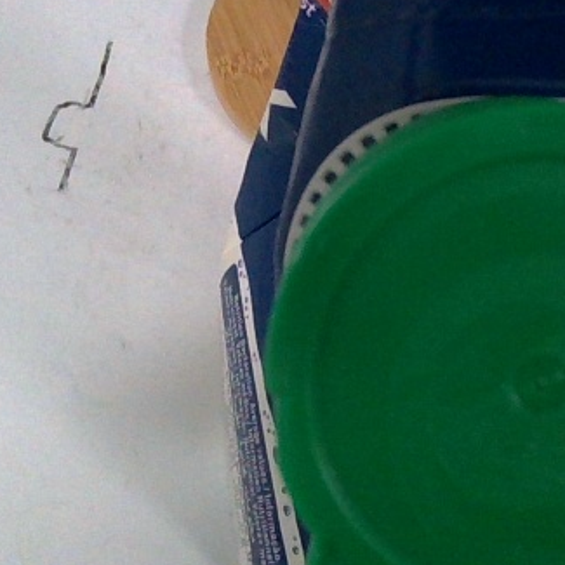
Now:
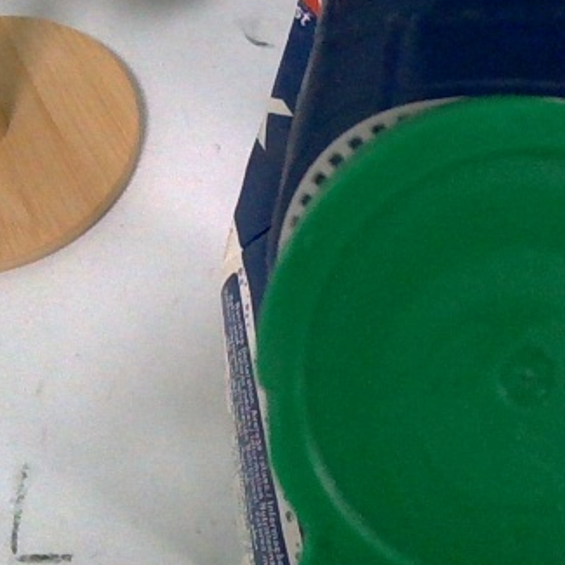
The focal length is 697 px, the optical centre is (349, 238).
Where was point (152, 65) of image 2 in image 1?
hidden
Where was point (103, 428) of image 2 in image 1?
hidden
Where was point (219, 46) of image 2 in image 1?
out of view
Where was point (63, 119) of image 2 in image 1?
hidden
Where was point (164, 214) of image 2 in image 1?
hidden
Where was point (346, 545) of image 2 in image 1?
on the gripper
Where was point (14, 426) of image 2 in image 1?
hidden
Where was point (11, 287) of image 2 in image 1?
hidden
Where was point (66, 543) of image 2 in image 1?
hidden
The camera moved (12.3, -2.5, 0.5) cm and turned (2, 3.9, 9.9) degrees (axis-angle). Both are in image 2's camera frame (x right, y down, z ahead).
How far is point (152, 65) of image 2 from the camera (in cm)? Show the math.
In image 1: hidden, so can't triangulate
Depth by eye ≈ 32.2 cm
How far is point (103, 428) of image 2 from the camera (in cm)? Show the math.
In image 1: hidden, so can't triangulate
Depth by eye ≈ 24.3 cm
